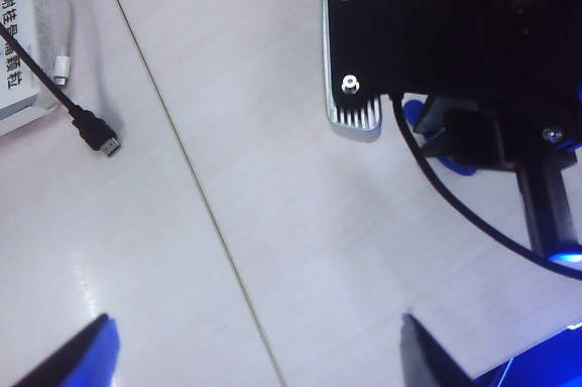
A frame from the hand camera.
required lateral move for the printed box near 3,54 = left
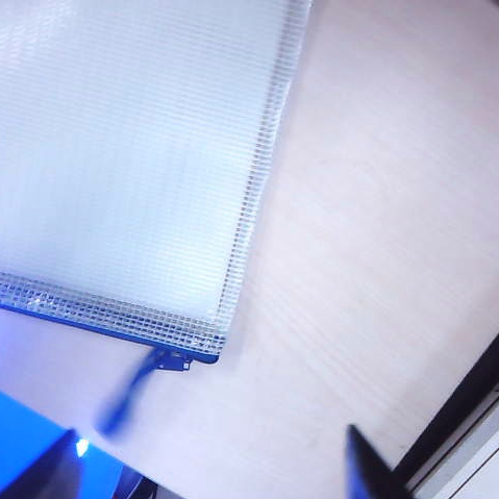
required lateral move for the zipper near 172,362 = left
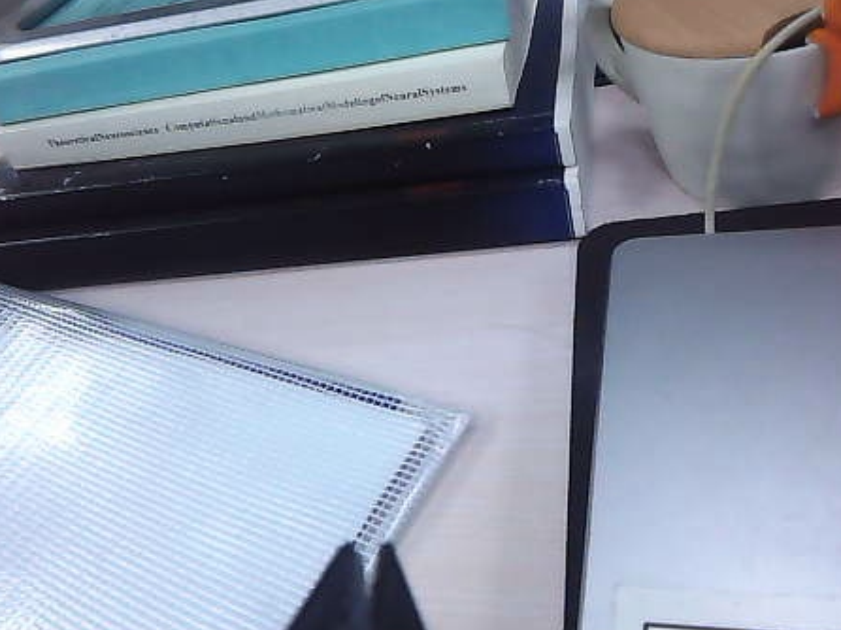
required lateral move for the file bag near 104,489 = left
